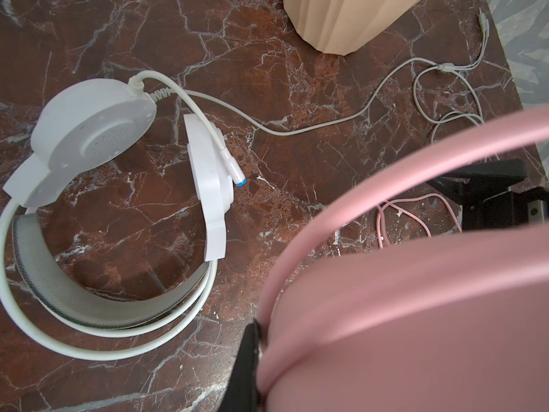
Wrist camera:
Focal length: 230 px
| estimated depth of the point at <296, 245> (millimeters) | 75 |
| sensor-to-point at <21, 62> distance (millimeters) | 222 |
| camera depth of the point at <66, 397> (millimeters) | 210 |
